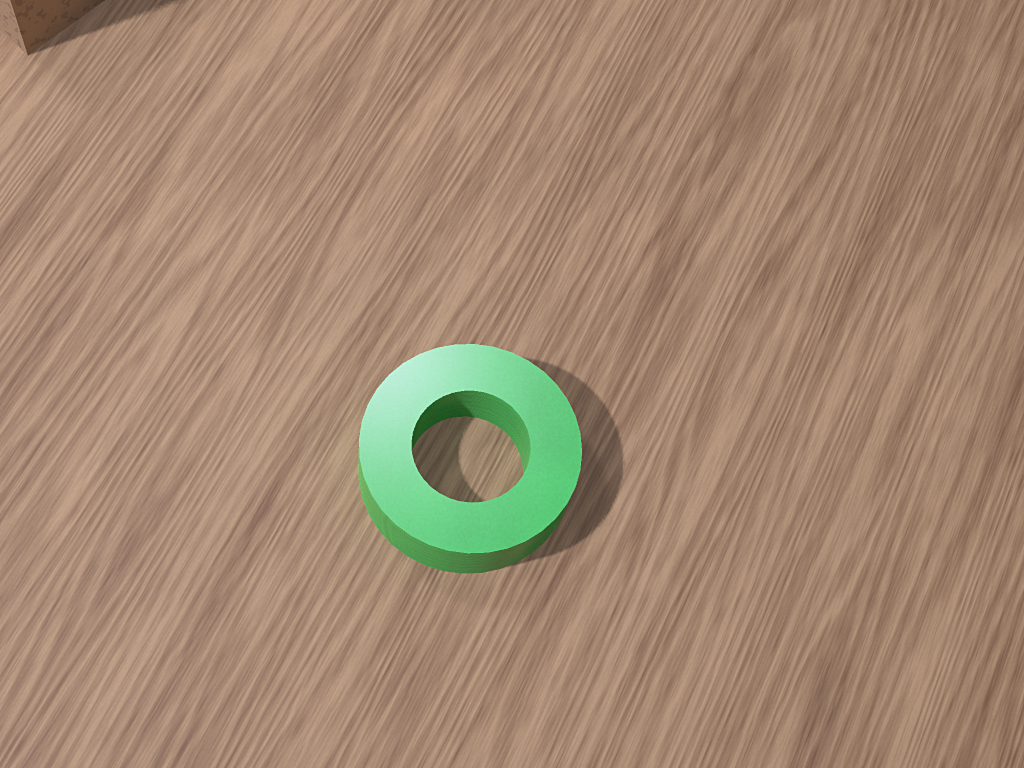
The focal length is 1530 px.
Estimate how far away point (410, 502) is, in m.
0.40
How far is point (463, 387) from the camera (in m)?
0.42
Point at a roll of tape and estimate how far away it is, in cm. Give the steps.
Position in the image: (490, 399)
Edge pixels: (470, 344), (470, 572)
Size in pixels = 572 - 344 = 228 px
True size ≈ 6.2 cm
Distance = focal length * true size / size in pixels = 1530 * 6.2 / 228 = 41.6 cm
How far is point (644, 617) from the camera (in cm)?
41.5
